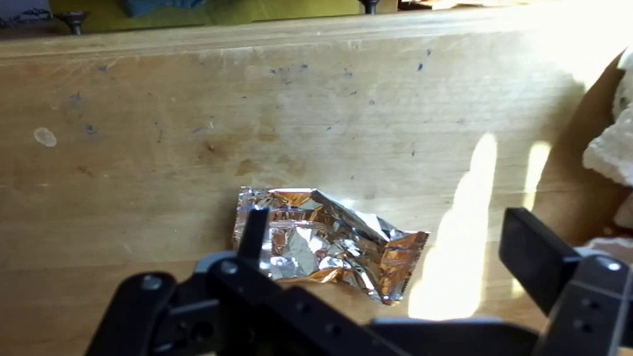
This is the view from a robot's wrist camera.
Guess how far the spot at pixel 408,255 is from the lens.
I'd estimate 0.36 meters.

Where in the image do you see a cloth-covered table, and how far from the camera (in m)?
This photo doesn't show any cloth-covered table.

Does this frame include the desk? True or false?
True.

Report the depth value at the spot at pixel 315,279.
The depth is 0.39 meters.

